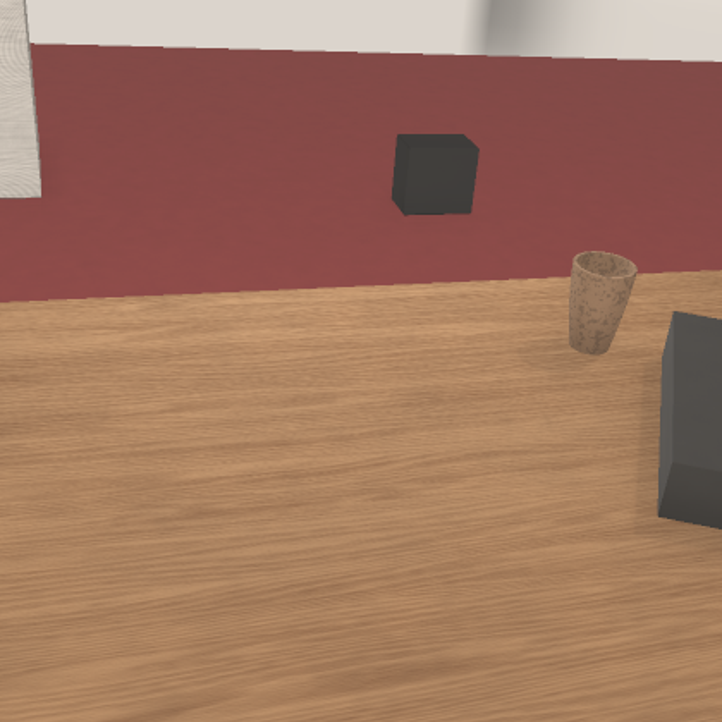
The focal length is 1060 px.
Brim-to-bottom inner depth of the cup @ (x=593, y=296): 0.064 m
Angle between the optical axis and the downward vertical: 61°
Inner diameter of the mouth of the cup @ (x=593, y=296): 0.044 m
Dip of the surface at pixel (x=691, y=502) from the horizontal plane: 90°
